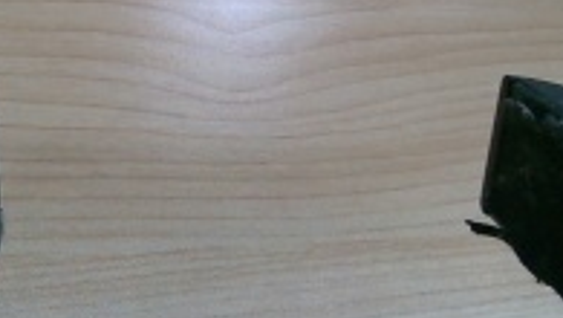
- Camera-to-pixel (50, 264) range (mm)? No need to be exact. Don't use digits.
- One hundred twenty-seven millimetres
- Find the depth of pixel (443, 215). Give it in mm. No need to be exact. Don't use digits.
- One hundred sixty-four millimetres
- Looking at this photo, is pixel (428, 53) or pixel (44, 125) farther from where the picture was taken?
- Pixel (428, 53)
